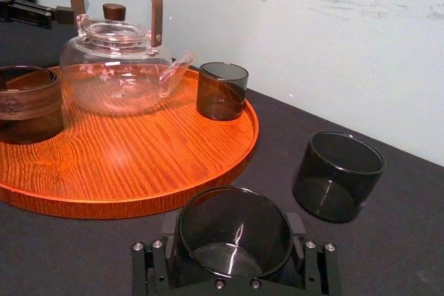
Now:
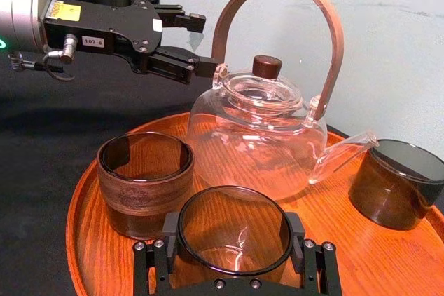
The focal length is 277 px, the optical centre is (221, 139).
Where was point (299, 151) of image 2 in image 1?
[147, 72]
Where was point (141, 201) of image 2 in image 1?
[15, 107]
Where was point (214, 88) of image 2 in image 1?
[80, 34]
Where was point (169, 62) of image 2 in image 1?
[29, 10]
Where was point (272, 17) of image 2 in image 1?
out of view
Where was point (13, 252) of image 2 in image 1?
out of view
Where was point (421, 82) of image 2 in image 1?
[250, 25]
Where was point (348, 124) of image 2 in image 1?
hidden
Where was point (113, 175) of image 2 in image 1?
out of view
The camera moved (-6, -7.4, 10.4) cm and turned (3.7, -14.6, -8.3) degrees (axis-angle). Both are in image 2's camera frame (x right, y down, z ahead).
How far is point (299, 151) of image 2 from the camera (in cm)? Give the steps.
Same point in image 1: (147, 72)
Lens distortion: small
With the camera's turn undone = (147, 72) rotated by (-3.7, 14.6, 8.3) degrees = (228, 88)
Disparity in x = 228 - 299 = -71 px
Pixels from centre = 228 - 221 = 7 px
Depth = (focal length × move right - pixels from centre × move ahead) / disparity = (277 × (-6) - 7 × 10.4) / (-71) = (-1662 - 72.8) / (-71) = -1734.8 / (-71) = 24.4 cm
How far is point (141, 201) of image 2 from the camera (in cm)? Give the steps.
Same point in image 1: (15, 107)
Lens distortion: small
With the camera's turn undone = (15, 107) rotated by (-3.7, 14.6, 8.3) degrees = (114, 107)
Disparity in y = 107 - 201 = -94 px
Pixels from centre = 107 - 139 = -32 px
Depth = (focal length × move down - pixels from centre × move ahead) / disparity = (277 × (-7.4) - (-32) × 10.4) / (-94) = (-2049.8 - (-332.8)) / (-94) = -1717 / (-94) = 18.3 cm
